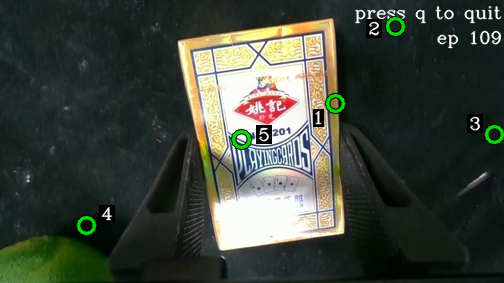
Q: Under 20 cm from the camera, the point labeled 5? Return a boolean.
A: True
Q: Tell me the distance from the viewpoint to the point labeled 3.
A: 13.0 cm.
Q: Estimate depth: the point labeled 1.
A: 11.1 cm.
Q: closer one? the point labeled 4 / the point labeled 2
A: The point labeled 2.
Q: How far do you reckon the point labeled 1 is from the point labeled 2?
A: 4.6 cm.
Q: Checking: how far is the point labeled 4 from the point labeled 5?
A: 9.8 cm.
